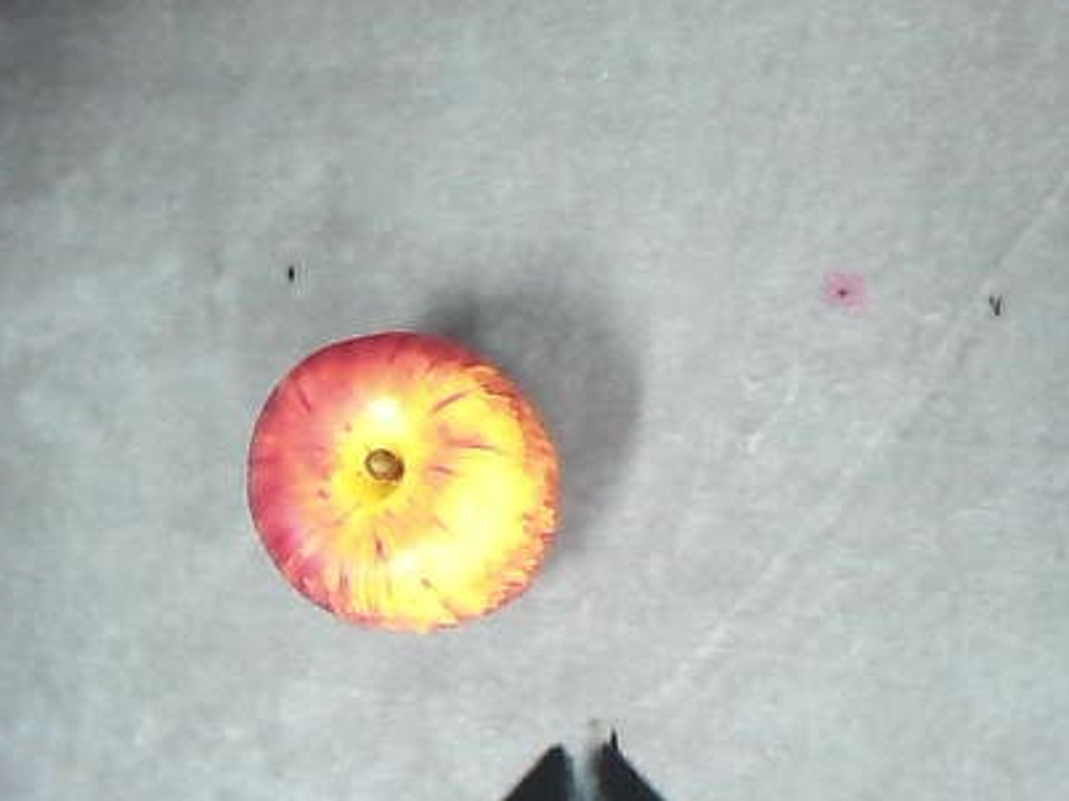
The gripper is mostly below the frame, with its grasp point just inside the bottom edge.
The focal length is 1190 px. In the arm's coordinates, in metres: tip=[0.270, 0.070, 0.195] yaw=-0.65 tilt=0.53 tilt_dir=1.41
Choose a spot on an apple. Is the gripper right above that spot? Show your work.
Apple: at (401, 468)
Going straight down, the gripper lands at: (769, 709)
Offset right in the image ≈ -0.080 m
Offset up in the image ≈ 0.057 m
Image right, in the arm's axes = (cos(yaw), sin(yaw)) = (cos(-0.65), sin(-0.65)) = (0.796, -0.605)
Image up, in the arm's axes = (-sin(yaw), cos(yaw)) = (0.605, 0.796)
Move = offset right × image right + offset up × image up = -0.080 × (0.796, -0.605) + 0.057 × (0.605, 0.796) = (-0.029, 0.094) m
New position = tip + move = (0.270, 0.070) + (-0.029, 0.094) = (0.241, 0.164) m
Length of the move = √((-0.029)² + 0.094²) = 0.098 m
Lined up (within 0.02 m)? 0.098 ≥ 0.02, so no
